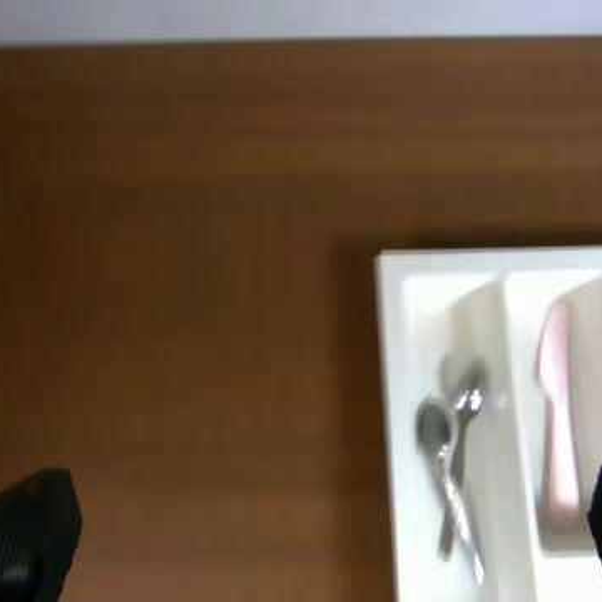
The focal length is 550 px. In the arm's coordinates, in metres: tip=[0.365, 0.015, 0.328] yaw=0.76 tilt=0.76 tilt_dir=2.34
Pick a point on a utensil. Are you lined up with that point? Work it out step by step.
Utensil: pixel (435, 415)
Going straight down, the gripper lands at: (340, 477)
Offset right in the image ≈ 0.075 m
Offset up in the image ≈ 0.049 m
Image right, in the arm's axes = (cos(yaw), sin(yaw)) = (cos(0.76), sin(0.76)) = (0.725, 0.689)
Image up, in the arm's axes = (-sin(yaw), cos(yaw)) = (-0.689, 0.725)
Move = offset right × image right + offset up × image up = 0.075 × (0.725, 0.689) + 0.049 × (-0.689, 0.725) = (0.021, 0.087) m
Goal = tip + move = (0.365, 0.015) + (0.021, 0.087) = (0.386, 0.102) m
Length of the move = √(0.021² + 0.087²) = 0.089 m
Lined up (within 0.02 m)? 0.089 ≥ 0.02, so no
